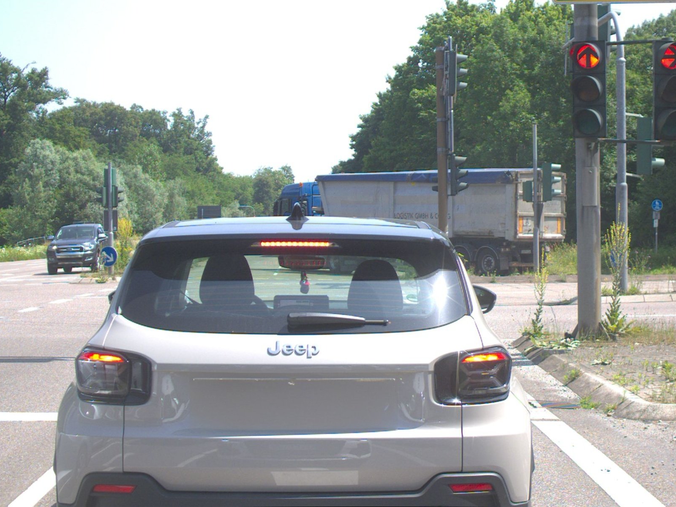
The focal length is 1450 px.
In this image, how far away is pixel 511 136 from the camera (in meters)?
68.7

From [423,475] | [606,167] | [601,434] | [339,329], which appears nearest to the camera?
[423,475]

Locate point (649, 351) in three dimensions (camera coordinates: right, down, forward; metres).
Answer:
(3.44, 1.08, 15.97)

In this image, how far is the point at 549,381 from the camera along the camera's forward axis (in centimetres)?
1432

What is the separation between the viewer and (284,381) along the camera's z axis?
4.93 meters

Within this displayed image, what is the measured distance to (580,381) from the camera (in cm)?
1369

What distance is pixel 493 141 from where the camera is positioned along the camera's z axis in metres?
69.8

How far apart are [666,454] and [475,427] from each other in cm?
503

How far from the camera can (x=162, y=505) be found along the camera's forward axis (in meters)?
4.89

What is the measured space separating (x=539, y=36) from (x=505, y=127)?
18.8 ft

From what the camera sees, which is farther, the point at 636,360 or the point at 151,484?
the point at 636,360

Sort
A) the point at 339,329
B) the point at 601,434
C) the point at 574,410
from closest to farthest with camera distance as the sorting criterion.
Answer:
the point at 339,329
the point at 601,434
the point at 574,410

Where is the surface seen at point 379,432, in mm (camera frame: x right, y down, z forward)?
(143, 610, 4959)

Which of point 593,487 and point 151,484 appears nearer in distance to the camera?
point 151,484

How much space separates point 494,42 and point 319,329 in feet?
222

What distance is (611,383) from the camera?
42.4ft

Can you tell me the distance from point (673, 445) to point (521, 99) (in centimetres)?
5899

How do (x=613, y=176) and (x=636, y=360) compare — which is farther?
(x=613, y=176)

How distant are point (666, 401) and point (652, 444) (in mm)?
1477

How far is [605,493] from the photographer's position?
8.34 m

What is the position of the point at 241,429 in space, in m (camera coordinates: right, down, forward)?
(-0.33, 0.60, 4.93)

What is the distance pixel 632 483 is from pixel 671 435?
2022 mm

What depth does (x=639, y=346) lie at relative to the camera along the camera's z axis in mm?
16251
